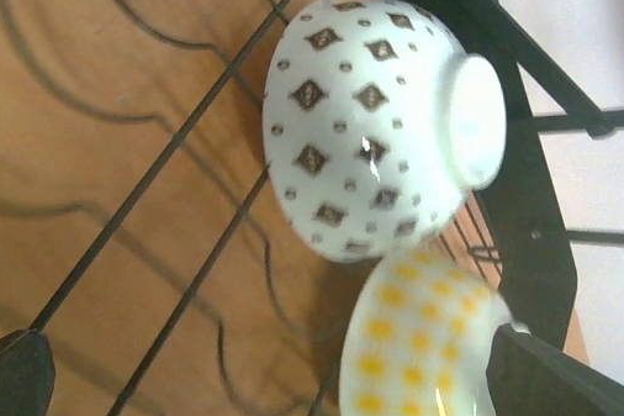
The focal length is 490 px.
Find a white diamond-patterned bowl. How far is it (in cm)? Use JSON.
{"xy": [385, 125], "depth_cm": 16.5}
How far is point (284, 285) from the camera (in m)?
0.227
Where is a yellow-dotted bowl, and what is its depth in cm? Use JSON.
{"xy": [417, 415], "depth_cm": 20.4}
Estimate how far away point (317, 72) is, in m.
0.171
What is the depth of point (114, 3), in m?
0.165
